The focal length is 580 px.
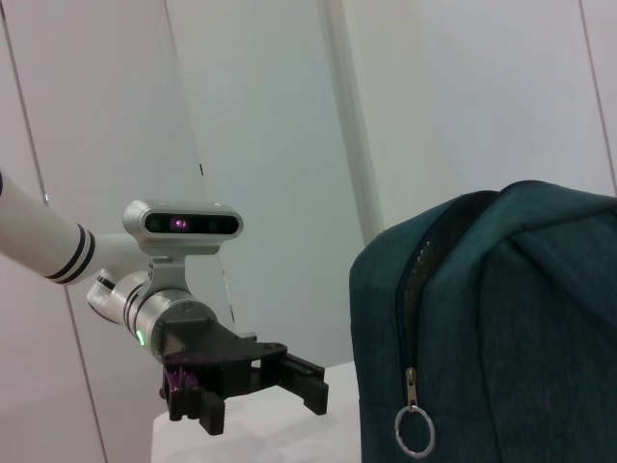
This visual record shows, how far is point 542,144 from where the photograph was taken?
0.76m

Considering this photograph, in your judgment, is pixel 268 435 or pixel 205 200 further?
pixel 205 200

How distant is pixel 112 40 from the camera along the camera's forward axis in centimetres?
140.5

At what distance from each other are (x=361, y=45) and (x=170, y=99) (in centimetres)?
49.0

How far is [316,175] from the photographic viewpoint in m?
1.42

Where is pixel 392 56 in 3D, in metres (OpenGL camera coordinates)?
(0.145, 0.330, -1.096)

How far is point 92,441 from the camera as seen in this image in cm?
138.0

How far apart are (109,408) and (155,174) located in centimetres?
56.6

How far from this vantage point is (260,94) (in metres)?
1.41

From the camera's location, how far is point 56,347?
1374 mm

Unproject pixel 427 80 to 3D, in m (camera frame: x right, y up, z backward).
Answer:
(0.190, 0.258, -0.991)

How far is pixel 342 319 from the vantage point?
1437mm

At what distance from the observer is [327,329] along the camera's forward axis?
143.9 cm

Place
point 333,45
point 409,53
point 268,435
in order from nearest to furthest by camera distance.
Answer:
point 268,435 → point 409,53 → point 333,45

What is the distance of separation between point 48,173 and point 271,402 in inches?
39.93

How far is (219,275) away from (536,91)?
0.91m

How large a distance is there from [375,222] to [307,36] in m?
0.47

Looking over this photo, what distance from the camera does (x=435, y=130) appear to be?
1.00m

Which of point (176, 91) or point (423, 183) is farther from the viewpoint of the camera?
point (176, 91)

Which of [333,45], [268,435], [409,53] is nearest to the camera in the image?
[268,435]

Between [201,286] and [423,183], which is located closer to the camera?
[423,183]

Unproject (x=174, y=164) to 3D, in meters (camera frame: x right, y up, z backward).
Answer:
(-0.343, 0.168, -1.432)

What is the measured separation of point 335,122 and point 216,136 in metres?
0.29
